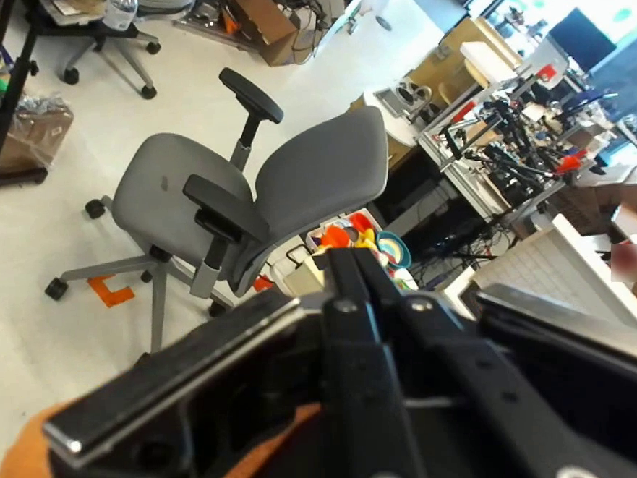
The surface at (343, 66) is at a depth of 4.24 m.
The surface at (186, 125) is at a depth of 2.66 m.
The surface at (480, 124) is at a depth of 2.64 m.
The surface at (35, 13) is at a depth of 1.33 m.
